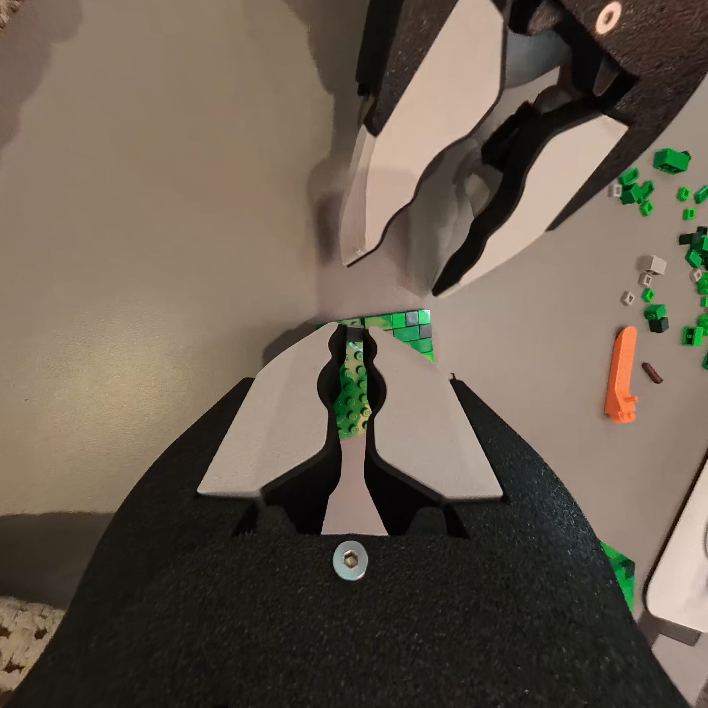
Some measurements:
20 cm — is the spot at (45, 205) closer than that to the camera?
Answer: yes
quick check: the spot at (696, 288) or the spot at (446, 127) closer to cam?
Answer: the spot at (446, 127)
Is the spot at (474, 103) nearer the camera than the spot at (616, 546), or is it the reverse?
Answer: the spot at (474, 103)
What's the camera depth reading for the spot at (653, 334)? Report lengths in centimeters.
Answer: 24.5 cm
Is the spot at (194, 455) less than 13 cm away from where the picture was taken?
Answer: yes
